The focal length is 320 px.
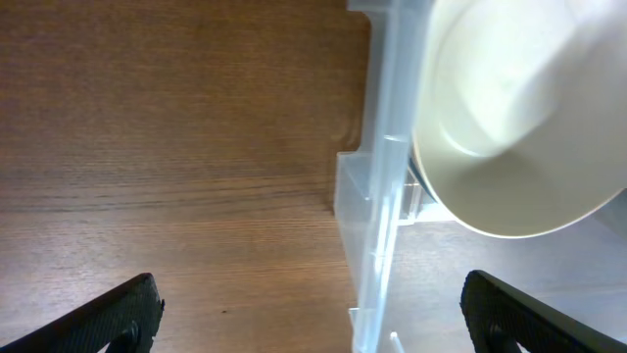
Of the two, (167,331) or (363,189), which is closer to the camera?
(363,189)

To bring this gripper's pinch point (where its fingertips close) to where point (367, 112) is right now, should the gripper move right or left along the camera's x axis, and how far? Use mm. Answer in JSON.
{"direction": "right", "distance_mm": 42}

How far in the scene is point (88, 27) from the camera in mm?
198

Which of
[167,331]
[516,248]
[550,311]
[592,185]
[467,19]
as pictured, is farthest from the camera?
[516,248]

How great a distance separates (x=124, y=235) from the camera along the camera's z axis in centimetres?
25.6

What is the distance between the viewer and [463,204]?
0.736 ft

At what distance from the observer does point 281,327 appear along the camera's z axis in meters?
0.32

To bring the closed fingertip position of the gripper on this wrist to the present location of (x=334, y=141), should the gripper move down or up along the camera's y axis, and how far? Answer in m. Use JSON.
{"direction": "up", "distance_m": 0.062}

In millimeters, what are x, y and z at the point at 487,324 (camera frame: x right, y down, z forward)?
(46, 39, 84)

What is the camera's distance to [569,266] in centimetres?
35.5

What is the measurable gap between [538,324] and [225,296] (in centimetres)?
27.7

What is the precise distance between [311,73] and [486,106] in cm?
13.0

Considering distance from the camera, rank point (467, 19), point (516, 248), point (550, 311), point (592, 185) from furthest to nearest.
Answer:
point (516, 248), point (592, 185), point (467, 19), point (550, 311)

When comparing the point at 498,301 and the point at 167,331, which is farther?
the point at 167,331

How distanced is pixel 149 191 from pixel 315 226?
13.8 cm

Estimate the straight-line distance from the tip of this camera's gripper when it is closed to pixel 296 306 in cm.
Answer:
23.9

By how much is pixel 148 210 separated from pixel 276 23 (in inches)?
6.78

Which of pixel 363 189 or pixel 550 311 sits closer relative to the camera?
pixel 550 311

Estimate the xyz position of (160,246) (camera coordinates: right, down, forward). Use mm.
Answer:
(-130, 58, 265)

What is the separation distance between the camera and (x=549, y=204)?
23.2 centimetres

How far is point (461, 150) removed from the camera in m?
0.24

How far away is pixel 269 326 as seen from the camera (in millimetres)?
319

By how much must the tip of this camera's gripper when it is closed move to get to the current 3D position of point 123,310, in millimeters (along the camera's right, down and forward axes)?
(-46, -1, -17)

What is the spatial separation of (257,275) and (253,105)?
15.5cm

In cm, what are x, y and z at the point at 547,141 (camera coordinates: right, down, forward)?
(18.1, -2.8, 24.5)

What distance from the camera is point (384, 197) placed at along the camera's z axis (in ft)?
0.42

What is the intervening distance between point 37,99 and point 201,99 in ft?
0.34
